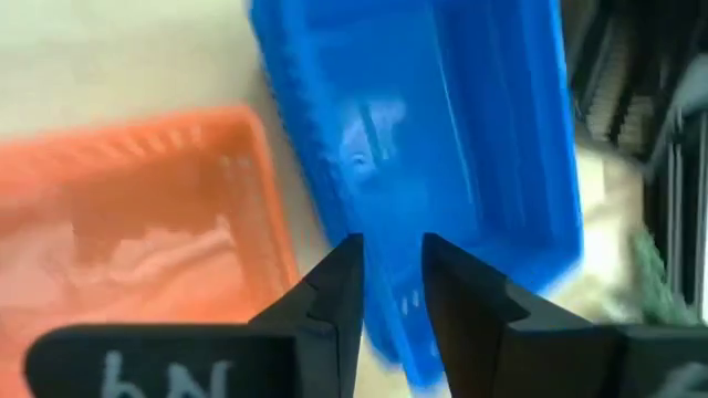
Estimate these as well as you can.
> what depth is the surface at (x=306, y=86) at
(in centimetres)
12.2 centimetres
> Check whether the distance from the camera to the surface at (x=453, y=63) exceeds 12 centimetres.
yes
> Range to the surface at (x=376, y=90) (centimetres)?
19.1 centimetres
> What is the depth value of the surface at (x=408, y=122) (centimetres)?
20.2 centimetres
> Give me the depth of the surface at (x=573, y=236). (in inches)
7.3 inches
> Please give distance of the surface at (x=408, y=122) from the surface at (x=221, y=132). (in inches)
3.9 inches
